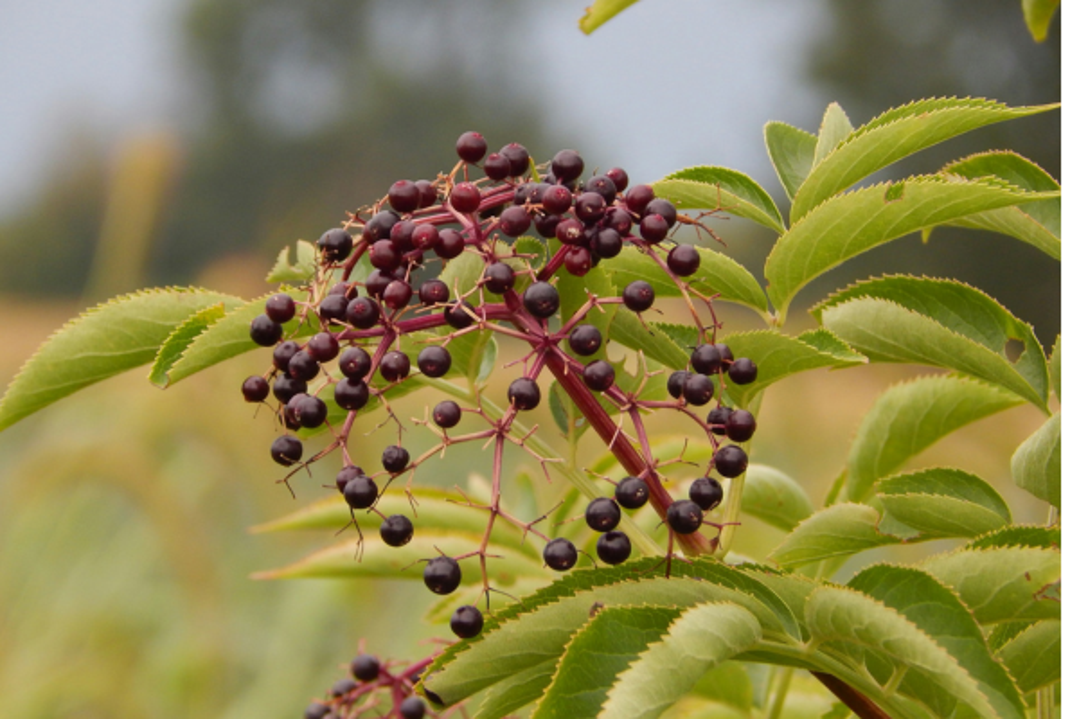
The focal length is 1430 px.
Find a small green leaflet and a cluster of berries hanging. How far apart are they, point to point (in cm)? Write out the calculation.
Small green leaflet: pixel (876, 225), depth ≈ 26.6 cm
Cluster of berries hanging: pixel (518, 317), depth ≈ 25.2 cm
Offset in the image plane ≈ 6.9 cm
Depth offset = 26.6 - 25.2 = 1.4 cm
Distance = sqrt(offset in the image plane^2 + depth offset^2) = sqrt(6.9^2 + 1.4^2) = 7.0 cm
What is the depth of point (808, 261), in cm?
27.9
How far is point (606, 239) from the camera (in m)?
0.248
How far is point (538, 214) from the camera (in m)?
0.254
